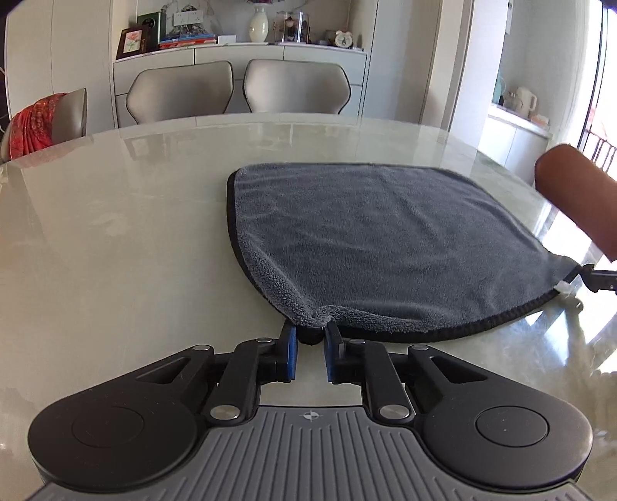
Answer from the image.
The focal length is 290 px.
> How far does the point at (299, 235) lie from the point of view of this shot? Use inches. A rough figure will do.
9in
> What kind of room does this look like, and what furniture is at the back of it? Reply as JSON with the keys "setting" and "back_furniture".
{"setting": "home dining area", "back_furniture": ["chairs", "white cabinet"]}
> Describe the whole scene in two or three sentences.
A black gripper holds one corner of a dark grey cloth with black edging, which is spread on a shiny, pale table. Another dark gripper tip is at the cloth's right-hand corner. Behind the table are several chairs and a white cabinet with a vase, a framed picture and other items on top.
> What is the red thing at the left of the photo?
It is a piece of red patterned fabric draped over the back of a chair.
